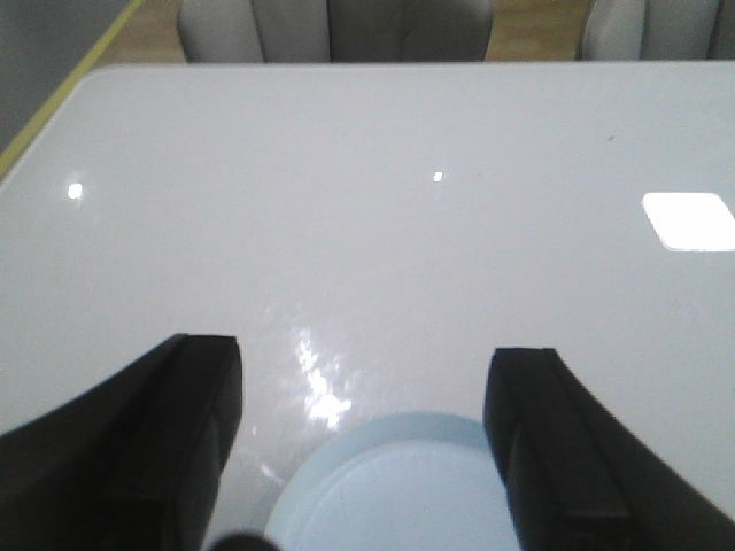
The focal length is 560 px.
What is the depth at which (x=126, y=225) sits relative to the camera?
51.4cm

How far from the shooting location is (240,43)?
0.91 meters

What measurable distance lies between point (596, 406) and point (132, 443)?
0.07 meters

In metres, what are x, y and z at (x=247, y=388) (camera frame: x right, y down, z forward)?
(-0.084, 0.096, 0.393)

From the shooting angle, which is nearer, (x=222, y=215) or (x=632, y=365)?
(x=632, y=365)

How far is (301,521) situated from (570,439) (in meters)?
0.29

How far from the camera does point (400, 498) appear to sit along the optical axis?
0.34 m

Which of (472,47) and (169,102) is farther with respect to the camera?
(472,47)

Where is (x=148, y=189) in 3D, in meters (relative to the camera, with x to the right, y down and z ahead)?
(-0.214, -0.058, 0.550)

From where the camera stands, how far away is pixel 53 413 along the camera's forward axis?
0.08 metres

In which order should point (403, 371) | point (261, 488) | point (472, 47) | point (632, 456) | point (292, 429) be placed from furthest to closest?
point (472, 47), point (403, 371), point (292, 429), point (261, 488), point (632, 456)

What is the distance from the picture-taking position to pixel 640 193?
0.54m

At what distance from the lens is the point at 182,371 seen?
9.8 centimetres

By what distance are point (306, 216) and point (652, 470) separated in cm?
46.0

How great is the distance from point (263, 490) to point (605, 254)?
33.2 centimetres

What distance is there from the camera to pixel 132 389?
86mm

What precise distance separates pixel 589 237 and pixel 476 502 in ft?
0.86

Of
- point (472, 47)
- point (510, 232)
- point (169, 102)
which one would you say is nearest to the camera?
point (510, 232)

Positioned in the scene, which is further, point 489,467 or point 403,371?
point 403,371

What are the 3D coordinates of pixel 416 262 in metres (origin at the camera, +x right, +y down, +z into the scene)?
(0.041, 0.011, 0.479)

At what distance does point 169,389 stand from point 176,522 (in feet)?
0.08

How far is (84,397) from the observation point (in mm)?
84

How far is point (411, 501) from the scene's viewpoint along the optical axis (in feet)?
1.10
